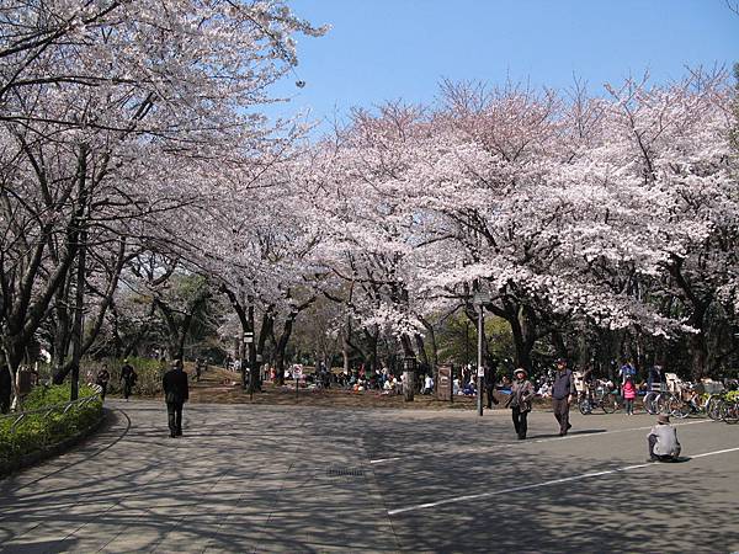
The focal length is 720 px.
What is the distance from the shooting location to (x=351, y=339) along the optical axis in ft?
160

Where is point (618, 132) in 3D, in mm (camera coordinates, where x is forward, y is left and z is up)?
(28047, -9732, 5647)

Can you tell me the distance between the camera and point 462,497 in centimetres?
916

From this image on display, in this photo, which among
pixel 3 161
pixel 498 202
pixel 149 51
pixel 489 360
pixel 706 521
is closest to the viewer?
pixel 706 521

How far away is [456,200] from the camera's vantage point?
82.9ft

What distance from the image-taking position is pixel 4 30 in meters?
9.73

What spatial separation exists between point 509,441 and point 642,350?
22.5 metres

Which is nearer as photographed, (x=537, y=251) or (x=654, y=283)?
(x=537, y=251)

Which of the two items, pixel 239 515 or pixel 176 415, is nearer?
pixel 239 515

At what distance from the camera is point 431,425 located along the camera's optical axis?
19.0m

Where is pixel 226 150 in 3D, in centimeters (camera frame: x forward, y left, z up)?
(1245, 249, 219)

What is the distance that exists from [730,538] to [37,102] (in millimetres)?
11905

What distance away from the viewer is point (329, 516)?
315 inches

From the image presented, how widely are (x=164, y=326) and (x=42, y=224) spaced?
112ft

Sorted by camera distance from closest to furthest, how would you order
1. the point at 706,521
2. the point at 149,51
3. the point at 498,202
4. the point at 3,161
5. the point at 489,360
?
the point at 706,521 < the point at 149,51 < the point at 3,161 < the point at 498,202 < the point at 489,360

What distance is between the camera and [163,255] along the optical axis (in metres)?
15.8

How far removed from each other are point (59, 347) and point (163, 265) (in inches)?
290

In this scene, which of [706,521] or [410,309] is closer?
[706,521]

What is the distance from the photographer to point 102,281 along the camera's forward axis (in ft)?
96.7

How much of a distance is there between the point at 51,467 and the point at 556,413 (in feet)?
34.3

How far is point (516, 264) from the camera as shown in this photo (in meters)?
24.9

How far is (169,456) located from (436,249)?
18357mm

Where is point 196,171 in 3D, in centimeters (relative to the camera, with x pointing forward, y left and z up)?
(1534, 369, 225)
